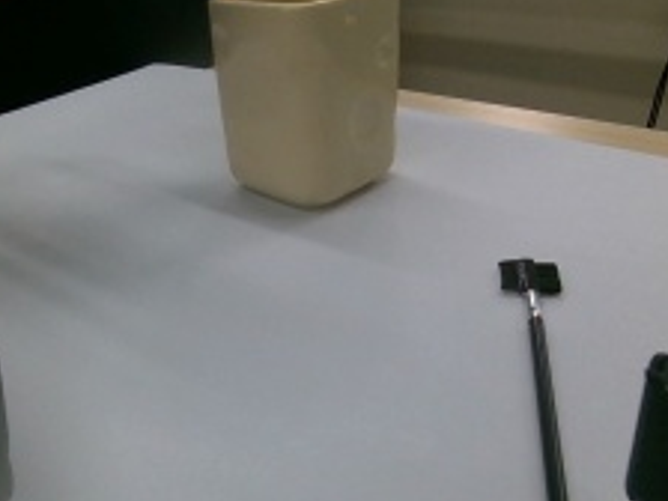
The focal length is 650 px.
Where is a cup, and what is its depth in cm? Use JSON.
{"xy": [308, 90], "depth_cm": 32.7}
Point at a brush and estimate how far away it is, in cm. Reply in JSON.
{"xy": [541, 392], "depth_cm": 22.9}
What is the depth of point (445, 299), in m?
0.29
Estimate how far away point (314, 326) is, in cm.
28.2
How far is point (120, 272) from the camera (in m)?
0.34
